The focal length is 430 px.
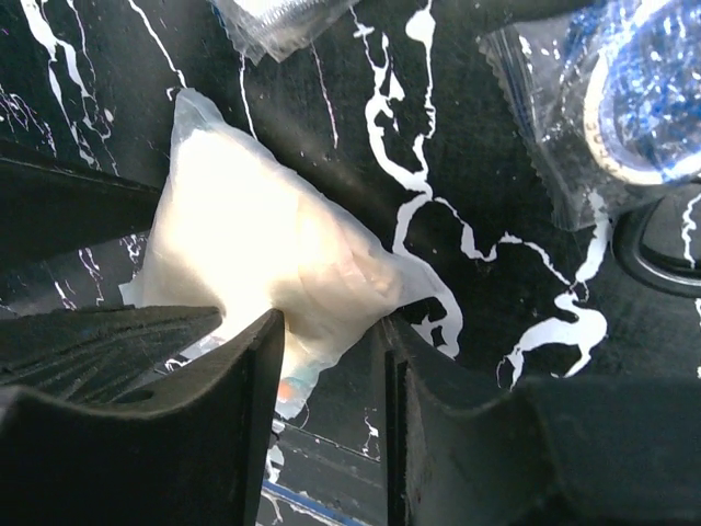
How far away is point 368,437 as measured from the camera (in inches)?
7.56

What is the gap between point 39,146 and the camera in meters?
0.187

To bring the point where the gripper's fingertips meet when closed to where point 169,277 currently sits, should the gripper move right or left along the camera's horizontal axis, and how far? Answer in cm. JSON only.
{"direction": "left", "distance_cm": 5.5}

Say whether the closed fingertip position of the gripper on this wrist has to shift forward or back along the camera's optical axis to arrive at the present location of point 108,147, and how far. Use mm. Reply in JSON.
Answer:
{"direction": "forward", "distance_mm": 19}

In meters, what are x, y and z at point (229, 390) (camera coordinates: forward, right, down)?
(0.079, -0.022, 0.023)

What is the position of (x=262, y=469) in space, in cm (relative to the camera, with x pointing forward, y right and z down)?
(10.8, -2.3, 5.1)

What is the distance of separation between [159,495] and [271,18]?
0.290ft

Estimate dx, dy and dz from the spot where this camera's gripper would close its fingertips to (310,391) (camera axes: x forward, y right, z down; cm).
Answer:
(2.5, -0.8, 3.4)

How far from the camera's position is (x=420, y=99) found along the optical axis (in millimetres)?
110

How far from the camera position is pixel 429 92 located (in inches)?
4.24

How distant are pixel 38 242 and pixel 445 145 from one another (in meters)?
0.138

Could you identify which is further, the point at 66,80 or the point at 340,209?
the point at 66,80

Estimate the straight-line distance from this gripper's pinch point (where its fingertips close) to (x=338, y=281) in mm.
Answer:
27

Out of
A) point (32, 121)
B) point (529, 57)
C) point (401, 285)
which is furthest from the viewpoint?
point (32, 121)

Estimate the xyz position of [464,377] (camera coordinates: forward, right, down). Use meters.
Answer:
(0.084, 0.022, 0.021)

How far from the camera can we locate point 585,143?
0.085 metres

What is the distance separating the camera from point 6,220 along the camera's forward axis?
0.436ft

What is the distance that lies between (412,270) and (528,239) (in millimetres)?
35

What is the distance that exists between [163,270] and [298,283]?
52 mm

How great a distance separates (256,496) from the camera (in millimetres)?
100

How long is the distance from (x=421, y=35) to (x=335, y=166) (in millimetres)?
43

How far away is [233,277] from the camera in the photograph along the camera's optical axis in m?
0.140

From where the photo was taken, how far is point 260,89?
12.8 centimetres

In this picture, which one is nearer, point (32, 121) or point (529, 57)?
point (529, 57)

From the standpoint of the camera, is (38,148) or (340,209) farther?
(38,148)

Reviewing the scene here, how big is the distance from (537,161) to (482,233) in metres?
0.026

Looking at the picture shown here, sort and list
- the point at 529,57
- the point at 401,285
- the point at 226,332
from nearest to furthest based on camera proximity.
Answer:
1. the point at 529,57
2. the point at 401,285
3. the point at 226,332
